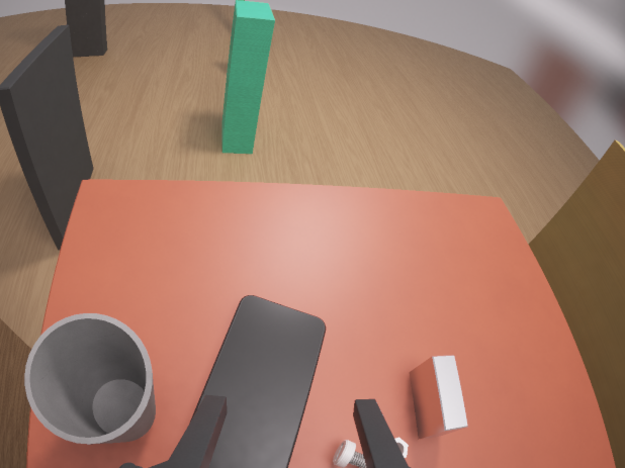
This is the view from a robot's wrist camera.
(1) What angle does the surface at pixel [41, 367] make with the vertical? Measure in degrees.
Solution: About 7 deg.
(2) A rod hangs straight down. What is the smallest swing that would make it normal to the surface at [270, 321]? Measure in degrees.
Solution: About 0 deg.
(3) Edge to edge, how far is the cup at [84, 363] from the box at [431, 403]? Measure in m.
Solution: About 0.18 m.
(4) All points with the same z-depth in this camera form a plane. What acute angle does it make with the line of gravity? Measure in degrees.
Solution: About 48 deg.
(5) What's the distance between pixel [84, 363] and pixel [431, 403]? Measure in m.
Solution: About 0.23 m.
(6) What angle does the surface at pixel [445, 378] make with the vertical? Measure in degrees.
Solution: About 90 deg.
